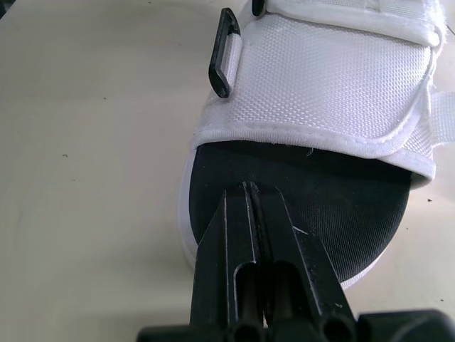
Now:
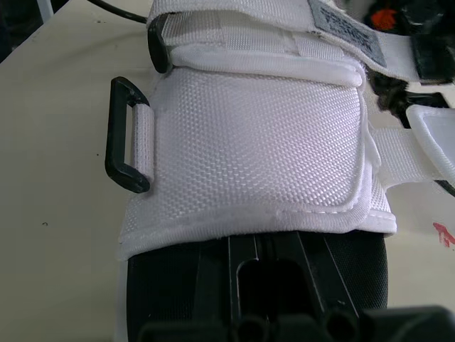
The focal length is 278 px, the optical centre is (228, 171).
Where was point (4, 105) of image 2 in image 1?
[20, 60]
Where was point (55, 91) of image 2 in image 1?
[66, 46]
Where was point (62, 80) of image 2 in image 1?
[70, 34]
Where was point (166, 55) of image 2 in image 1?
moved
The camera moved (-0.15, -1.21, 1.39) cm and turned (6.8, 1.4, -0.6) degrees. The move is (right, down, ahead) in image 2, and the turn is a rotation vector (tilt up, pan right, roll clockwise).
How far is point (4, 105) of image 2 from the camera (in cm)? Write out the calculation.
In image 1: (20, 60)
Lens distortion: small
Corrected for the turn = (20, 60) rotated by (-6.8, -1.4, 0.6) degrees = (19, 93)
Parallax in x = 19 - 4 = 15 px
Pixels from centre = 19 - 228 = -209 px
Depth = (focal length × move right - pixels from centre × move ahead) / parallax = (278 × (-0.15) - (-209) × 1.39) / 15 = (-41.7 - (-290.51)) / 15 = 248.81 / 15 = 16.6 cm
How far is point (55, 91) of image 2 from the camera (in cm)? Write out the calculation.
In image 1: (66, 46)
Lens distortion: small
Corrected for the turn = (66, 46) rotated by (-6.8, -1.4, 0.6) degrees = (65, 81)
Parallax in x = 65 - 55 = 10 px
Pixels from centre = 65 - 228 = -163 px
Depth = (focal length × move right - pixels from centre × move ahead) / parallax = (278 × (-0.15) - (-163) × 1.39) / 10 = (-41.7 - (-226.57)) / 10 = 184.87 / 10 = 18.5 cm
